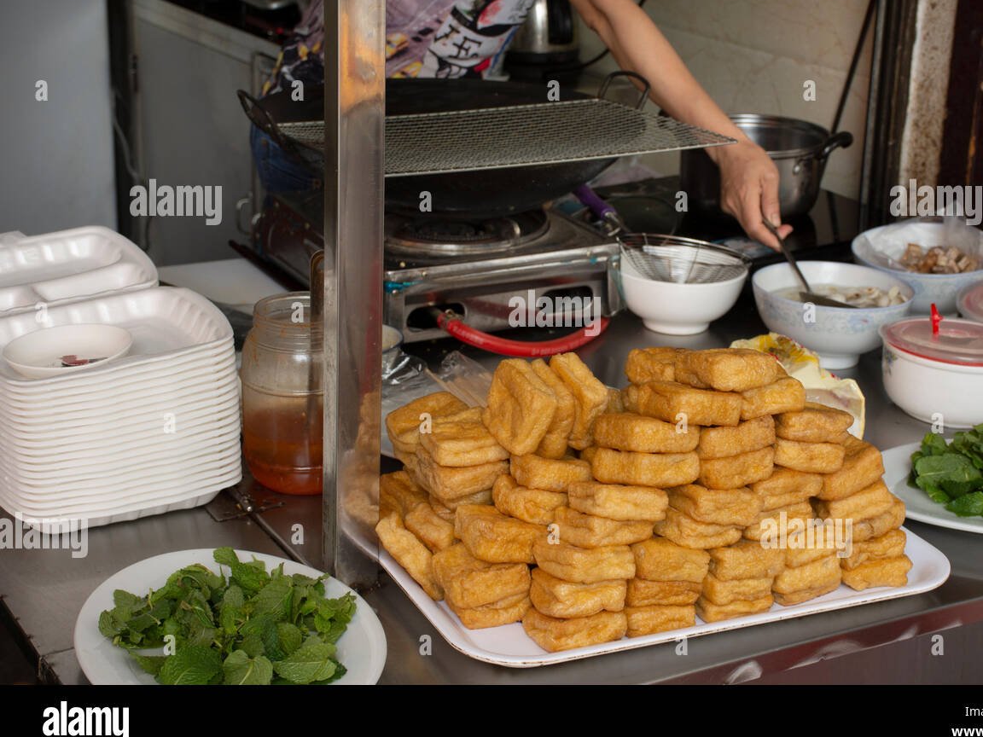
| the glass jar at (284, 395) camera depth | 1.5 metres. |
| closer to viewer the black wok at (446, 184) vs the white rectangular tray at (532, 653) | The white rectangular tray. |
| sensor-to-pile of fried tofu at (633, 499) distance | 1.3 metres. |
